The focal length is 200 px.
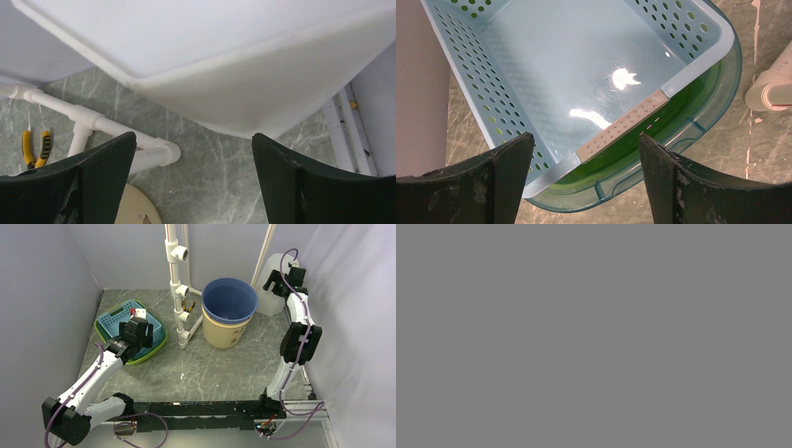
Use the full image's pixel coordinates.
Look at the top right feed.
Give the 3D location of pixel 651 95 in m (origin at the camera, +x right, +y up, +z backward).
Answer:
(0.043, 0.013, -0.146)

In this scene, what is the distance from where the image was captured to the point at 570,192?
18.3 cm

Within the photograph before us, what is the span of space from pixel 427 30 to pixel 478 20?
0.12 metres

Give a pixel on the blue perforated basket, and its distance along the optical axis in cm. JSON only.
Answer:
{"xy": [583, 70], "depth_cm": 26.1}

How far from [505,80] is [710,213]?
284 mm

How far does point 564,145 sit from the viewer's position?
0.25 metres

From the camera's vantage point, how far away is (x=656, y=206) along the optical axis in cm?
10.6

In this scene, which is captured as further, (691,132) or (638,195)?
(638,195)

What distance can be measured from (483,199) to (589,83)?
0.19m

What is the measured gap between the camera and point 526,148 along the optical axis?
0.13m

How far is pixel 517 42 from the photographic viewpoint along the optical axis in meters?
0.30

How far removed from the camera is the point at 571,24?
0.28 metres

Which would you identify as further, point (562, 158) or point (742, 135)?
point (742, 135)

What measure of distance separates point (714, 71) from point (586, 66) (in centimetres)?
14.6

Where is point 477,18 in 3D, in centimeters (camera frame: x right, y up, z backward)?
(-17.7, 14.5, -30.5)

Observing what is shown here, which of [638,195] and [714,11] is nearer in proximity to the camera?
[714,11]

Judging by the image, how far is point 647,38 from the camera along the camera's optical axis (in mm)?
241

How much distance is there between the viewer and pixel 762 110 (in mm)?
246
